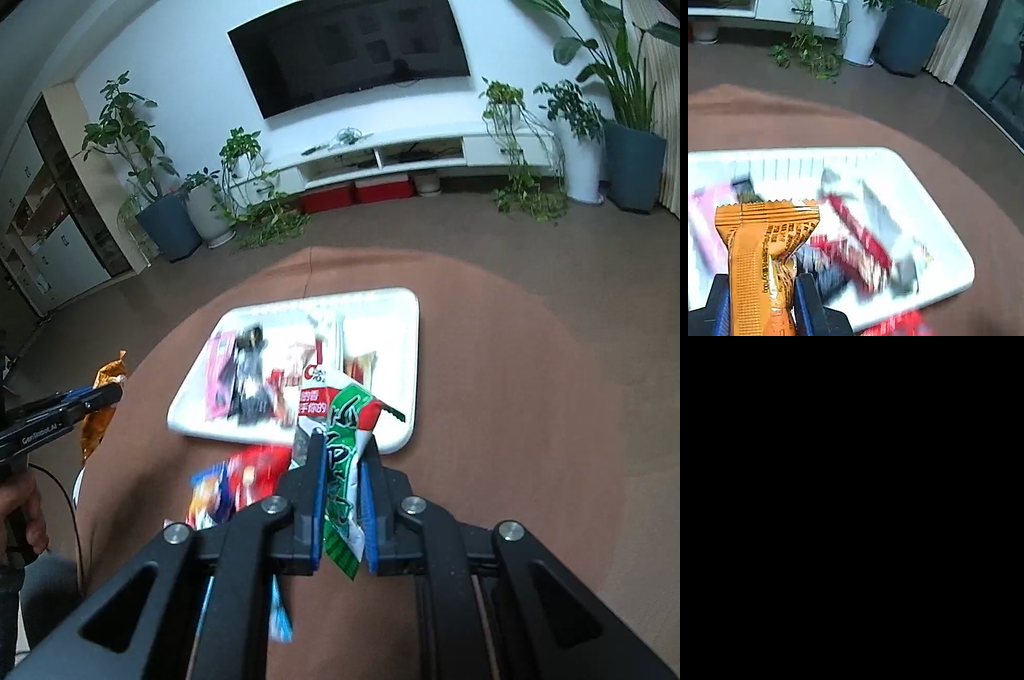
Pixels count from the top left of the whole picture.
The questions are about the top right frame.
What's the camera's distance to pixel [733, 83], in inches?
It's about 56.7 inches away.
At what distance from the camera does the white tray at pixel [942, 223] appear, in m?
Approximately 0.360 meters.
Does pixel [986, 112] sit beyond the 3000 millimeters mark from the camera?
No.
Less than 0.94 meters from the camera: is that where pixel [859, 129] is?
Yes.
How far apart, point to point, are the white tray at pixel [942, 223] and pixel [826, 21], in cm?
I get 178.9 centimeters.
